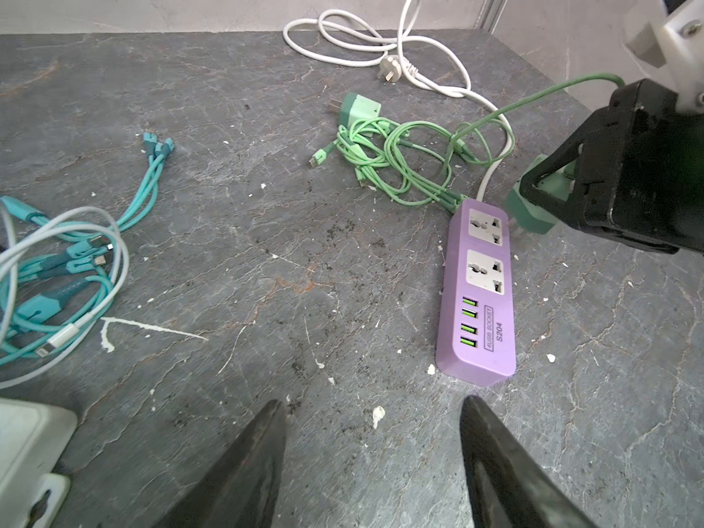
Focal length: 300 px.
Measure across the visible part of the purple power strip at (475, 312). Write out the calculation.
Actual size ≈ 16.1 cm
Endpoints: (475, 200), (475, 384)
Size in pixels = 384 − 200 = 184 px
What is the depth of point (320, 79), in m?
0.415
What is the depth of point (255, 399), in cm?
19.2
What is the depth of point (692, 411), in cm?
25.6
